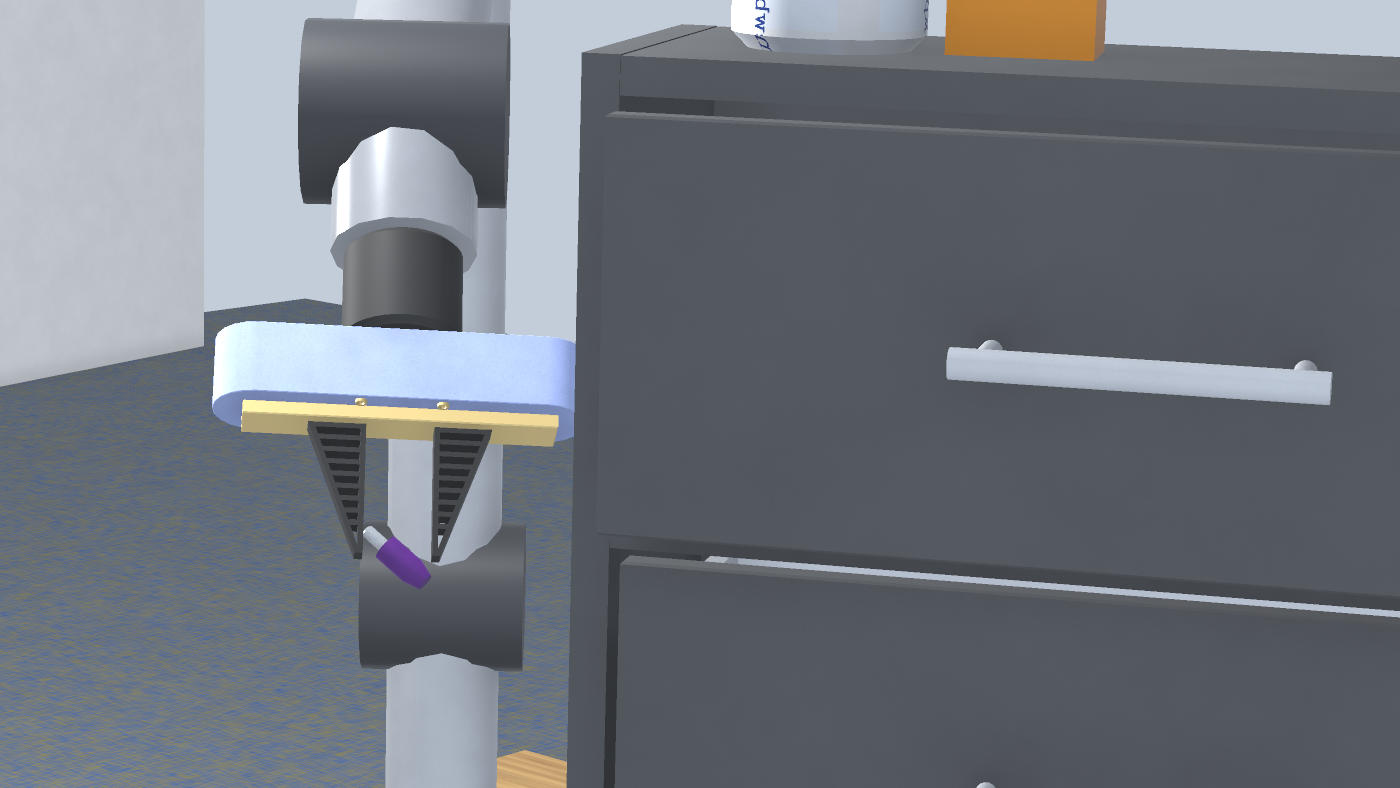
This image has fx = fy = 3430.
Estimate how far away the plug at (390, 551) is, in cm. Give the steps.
Actual size: about 3.4 cm
Edge pixels: (365, 529), (426, 583)
Size in pixels = sqrt((426 - 365)^2 + (583 - 529)^2) = 81 px
Depth = focal length * actual size / size in pixels = 3430 * 3.4 / 81 = 144.0 cm
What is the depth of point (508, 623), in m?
1.850
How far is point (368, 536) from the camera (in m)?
1.406
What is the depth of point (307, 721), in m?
4.456
